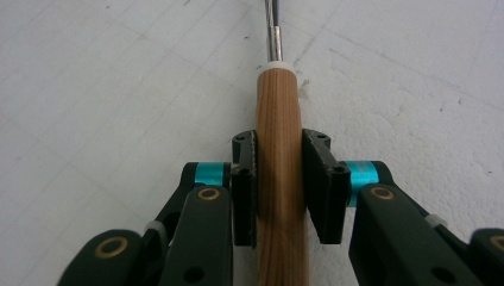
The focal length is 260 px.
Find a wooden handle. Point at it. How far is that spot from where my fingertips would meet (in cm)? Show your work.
Where the fingertips would meet: pixel (272, 157), depth ≈ 11.2 cm
Wooden handle: pixel (279, 148), depth ≈ 8.5 cm
Forward = object depth − fingertip depth = 8.5 − 11.2 = -2.7 cm
Right of the fingertips ≈ 0.0 cm
Down from the fingertips ≈ -0.5 cm
Distance = √(forward² + right² + down²) = √((-2.7)² + 0.0² + (-0.5)²) = 2.7 cm
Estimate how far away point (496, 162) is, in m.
0.107
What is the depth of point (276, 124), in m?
0.087
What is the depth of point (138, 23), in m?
0.138
